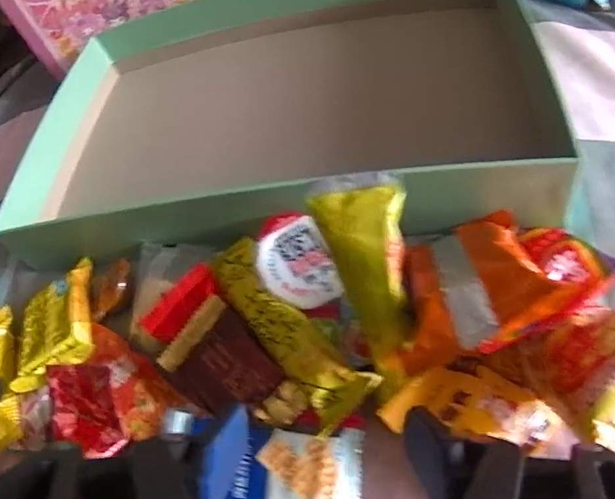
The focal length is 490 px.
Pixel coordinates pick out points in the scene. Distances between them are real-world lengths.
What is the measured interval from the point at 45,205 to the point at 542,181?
0.36 metres

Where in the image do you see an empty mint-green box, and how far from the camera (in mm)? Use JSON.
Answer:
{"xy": [238, 211], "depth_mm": 267}

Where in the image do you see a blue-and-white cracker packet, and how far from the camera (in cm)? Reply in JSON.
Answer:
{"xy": [305, 476], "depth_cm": 20.5}

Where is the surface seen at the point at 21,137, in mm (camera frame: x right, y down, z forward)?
(-317, -131, 472)

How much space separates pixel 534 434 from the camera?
0.19 meters

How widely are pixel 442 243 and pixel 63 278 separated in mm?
246

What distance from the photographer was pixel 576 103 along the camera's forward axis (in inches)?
11.57

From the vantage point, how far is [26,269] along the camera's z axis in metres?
0.35

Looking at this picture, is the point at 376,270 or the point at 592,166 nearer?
the point at 376,270

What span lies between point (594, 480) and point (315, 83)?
34.4 cm

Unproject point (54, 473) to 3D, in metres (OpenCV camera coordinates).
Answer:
(-0.046, 0.039, 0.074)

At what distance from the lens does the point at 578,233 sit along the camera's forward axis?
0.25 meters

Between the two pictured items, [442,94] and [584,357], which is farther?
[442,94]

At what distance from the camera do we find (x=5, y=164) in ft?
1.49

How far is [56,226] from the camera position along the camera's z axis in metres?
0.29

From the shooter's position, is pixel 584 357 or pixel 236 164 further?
pixel 236 164

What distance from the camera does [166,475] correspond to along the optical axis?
2.89 inches

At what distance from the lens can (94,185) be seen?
0.38 metres

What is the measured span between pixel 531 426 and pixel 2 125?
0.62m
